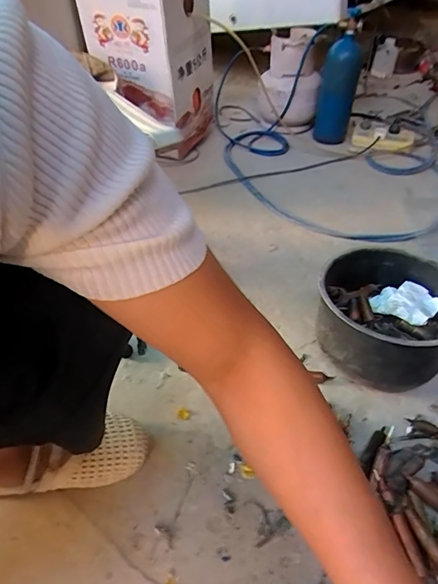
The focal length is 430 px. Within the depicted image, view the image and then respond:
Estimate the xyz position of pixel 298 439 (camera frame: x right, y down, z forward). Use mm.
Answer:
(54, 100, 288)

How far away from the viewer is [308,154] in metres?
1.28

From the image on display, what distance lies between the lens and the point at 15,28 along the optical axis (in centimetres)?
18.1

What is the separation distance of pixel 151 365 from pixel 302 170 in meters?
0.80

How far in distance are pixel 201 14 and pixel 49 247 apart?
1051 millimetres

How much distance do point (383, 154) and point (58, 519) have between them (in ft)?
4.29

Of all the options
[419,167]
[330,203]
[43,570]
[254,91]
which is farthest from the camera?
[254,91]

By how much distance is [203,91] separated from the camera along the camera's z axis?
47.59 inches

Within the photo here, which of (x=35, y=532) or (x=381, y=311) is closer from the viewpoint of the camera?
(x=35, y=532)

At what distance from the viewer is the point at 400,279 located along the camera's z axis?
0.76m

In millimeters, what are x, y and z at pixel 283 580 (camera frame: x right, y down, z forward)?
(77, 344, 507)

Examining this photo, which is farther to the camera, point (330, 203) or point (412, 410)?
point (330, 203)

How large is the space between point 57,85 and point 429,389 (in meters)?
0.71

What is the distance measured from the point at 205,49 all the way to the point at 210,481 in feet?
3.50

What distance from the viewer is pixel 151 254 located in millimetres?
239

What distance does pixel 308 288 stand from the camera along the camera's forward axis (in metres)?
0.89

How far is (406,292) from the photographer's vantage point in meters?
0.74

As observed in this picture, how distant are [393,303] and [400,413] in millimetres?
178

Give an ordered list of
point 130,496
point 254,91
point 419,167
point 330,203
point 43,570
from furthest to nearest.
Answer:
point 254,91 → point 419,167 → point 330,203 → point 130,496 → point 43,570

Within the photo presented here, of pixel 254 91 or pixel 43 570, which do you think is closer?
pixel 43 570

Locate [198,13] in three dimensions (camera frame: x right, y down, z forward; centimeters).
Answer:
(-5.0, -66.4, 101.4)

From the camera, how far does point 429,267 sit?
72.8cm

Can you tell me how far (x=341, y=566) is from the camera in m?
0.27
